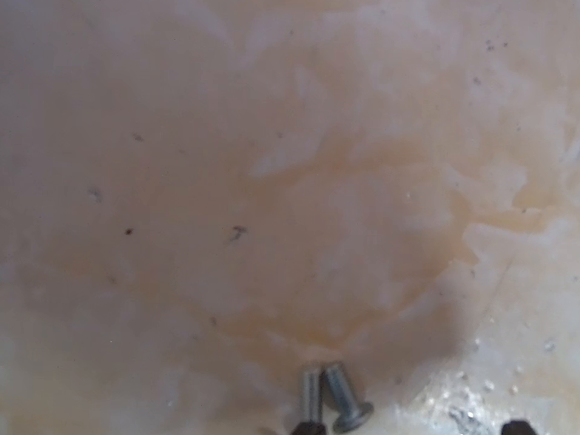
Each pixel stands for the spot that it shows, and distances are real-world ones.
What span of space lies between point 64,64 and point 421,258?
90mm

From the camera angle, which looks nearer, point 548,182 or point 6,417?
point 548,182

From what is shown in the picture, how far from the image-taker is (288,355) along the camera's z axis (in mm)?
111

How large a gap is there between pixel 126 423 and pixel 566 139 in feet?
0.43

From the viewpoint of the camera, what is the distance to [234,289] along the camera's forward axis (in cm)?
10.9

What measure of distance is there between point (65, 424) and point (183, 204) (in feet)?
0.19

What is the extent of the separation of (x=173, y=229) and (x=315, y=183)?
0.03 m

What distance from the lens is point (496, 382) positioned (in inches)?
4.20

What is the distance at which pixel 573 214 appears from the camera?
0.320 feet

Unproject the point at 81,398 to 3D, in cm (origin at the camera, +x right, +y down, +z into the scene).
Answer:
(-4.7, 4.0, 11.6)

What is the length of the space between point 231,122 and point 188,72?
0.01 m

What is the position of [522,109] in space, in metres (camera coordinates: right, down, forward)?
(0.060, -0.027, 0.095)

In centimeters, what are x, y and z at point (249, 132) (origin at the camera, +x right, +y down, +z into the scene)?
(-0.8, -1.9, 10.3)

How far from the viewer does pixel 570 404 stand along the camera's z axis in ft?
0.35

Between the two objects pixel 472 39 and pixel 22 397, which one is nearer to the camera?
pixel 472 39

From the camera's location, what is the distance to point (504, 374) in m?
0.11

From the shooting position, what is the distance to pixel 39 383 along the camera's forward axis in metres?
0.12

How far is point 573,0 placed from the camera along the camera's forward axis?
0.295ft

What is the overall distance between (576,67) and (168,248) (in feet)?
0.37

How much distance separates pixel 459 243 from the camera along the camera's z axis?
0.10 metres
